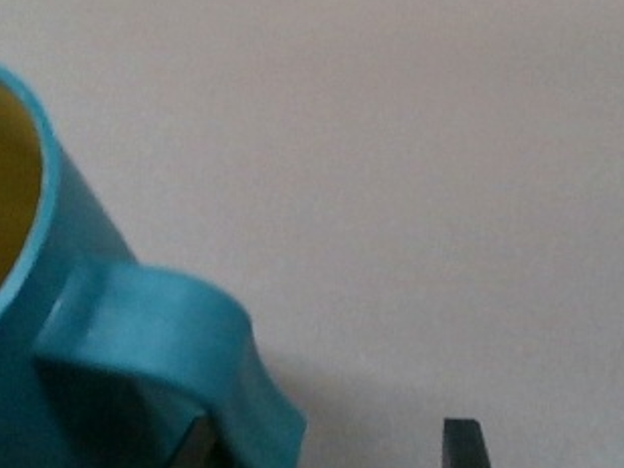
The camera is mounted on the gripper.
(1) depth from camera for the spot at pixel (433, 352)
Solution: 20.1 cm
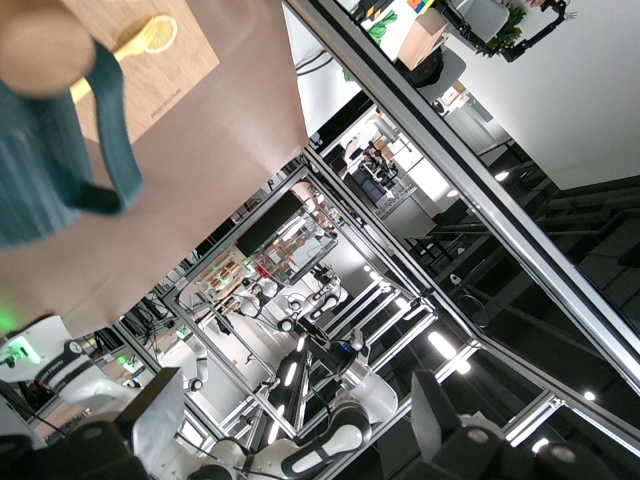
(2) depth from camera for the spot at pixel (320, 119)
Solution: 159.3 cm
